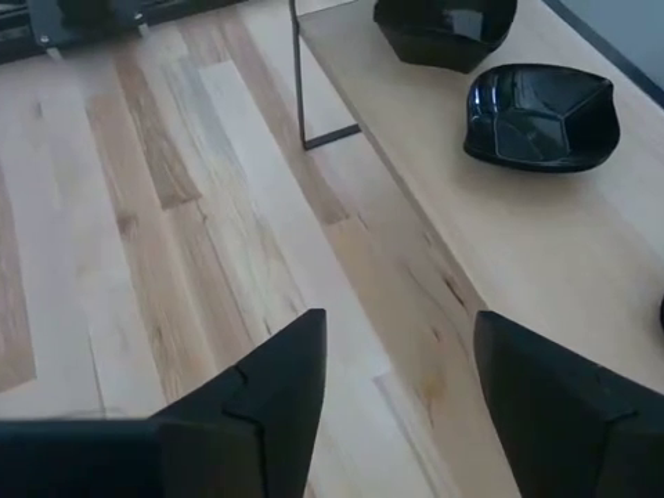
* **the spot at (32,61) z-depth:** 56 cm.
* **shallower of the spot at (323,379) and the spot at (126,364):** The spot at (323,379).
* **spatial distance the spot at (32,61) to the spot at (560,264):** 63 cm.
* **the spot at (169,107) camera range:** 52 cm.
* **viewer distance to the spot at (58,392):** 36 cm.
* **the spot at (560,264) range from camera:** 24 cm.
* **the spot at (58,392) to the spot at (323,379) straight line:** 35 cm.
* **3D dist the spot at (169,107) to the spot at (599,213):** 45 cm.
